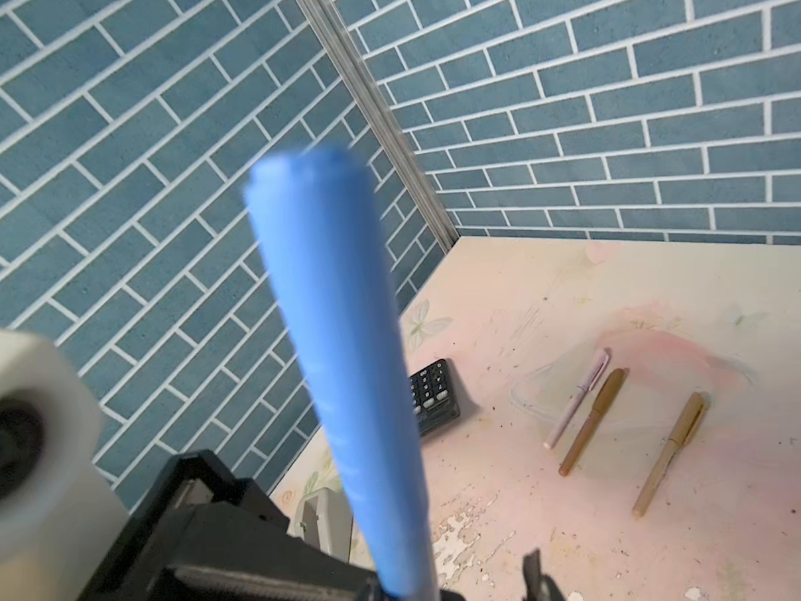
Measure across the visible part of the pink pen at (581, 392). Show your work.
Actual size ~ 13.9 cm
Opposite edges: (549, 448), (607, 349)
Size in the image = sqrt((607 - 549)**2 + (448 - 349)**2) = 115 px
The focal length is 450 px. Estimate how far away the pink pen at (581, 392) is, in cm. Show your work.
Distance = focal length * actual size / size in the image = 450 * 13.9 / 115 = 54.4 cm
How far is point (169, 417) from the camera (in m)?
0.639
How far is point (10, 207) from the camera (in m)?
0.493
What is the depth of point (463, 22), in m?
0.579
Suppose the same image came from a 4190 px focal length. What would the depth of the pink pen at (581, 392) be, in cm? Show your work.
Distance = focal length * actual size / size in the image = 4190 * 13.9 / 115 = 506.4 cm
